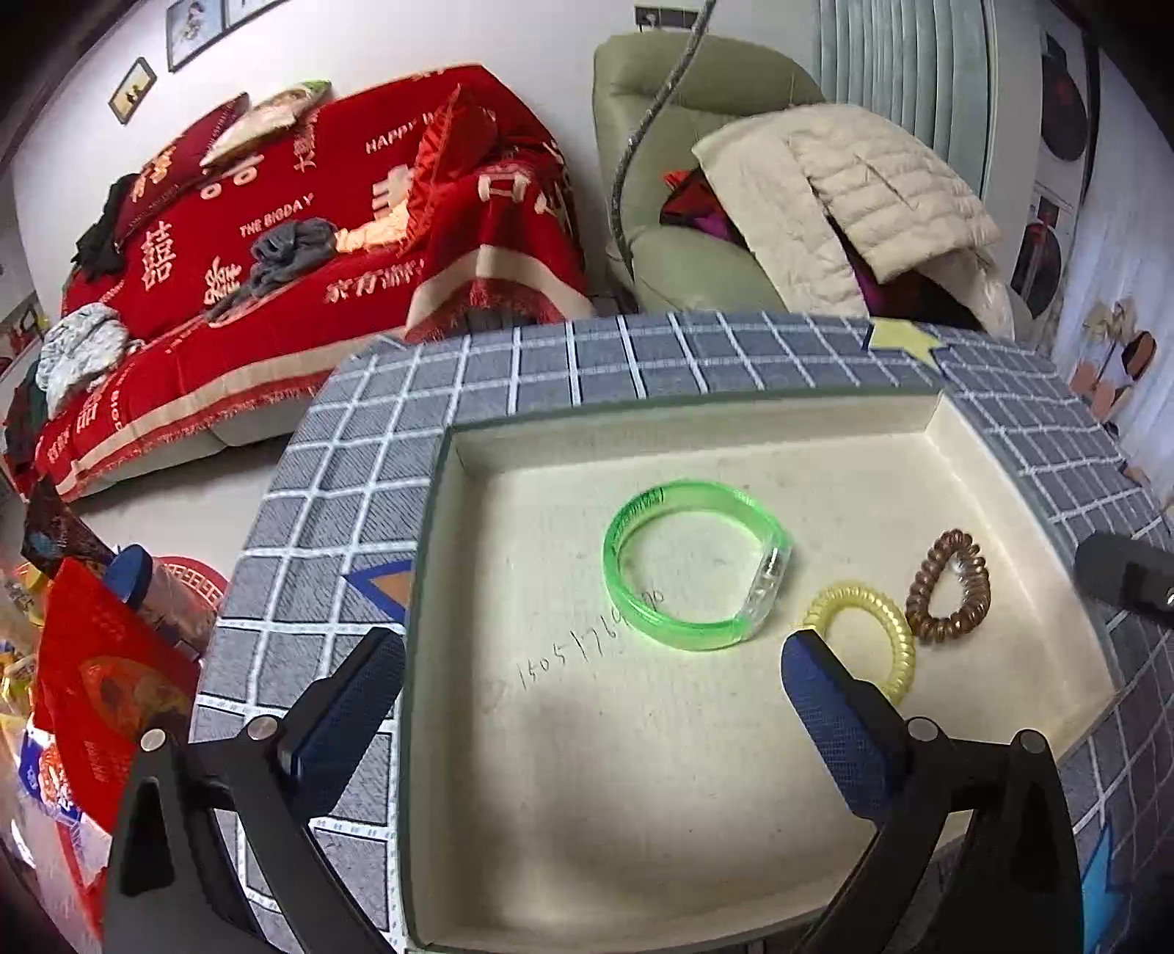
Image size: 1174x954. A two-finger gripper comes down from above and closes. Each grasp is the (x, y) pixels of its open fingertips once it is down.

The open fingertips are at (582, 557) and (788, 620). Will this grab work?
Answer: Yes

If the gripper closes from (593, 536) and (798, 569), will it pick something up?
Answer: Yes

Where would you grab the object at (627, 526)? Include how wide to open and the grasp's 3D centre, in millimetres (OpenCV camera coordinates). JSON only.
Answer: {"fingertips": [[591, 538], [799, 581]], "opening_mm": 90, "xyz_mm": [43, 24, 182]}

